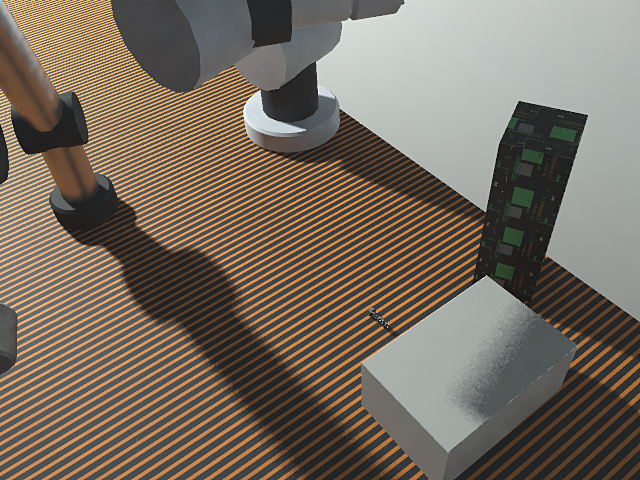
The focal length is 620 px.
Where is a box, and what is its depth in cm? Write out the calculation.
Position in the image: (527, 195)
Endpoints: (491, 187), (558, 208)
Apparent size = sqrt((558 - 491)**2 + (208 - 187)**2) = 70 px
True size ~ 6.5 cm
Distance from the camera = focal length * true size / apparent size = 620 * 6.5 / 70 = 57.6 cm
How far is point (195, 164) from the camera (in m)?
0.895
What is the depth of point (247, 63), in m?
0.834
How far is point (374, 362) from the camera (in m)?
0.560
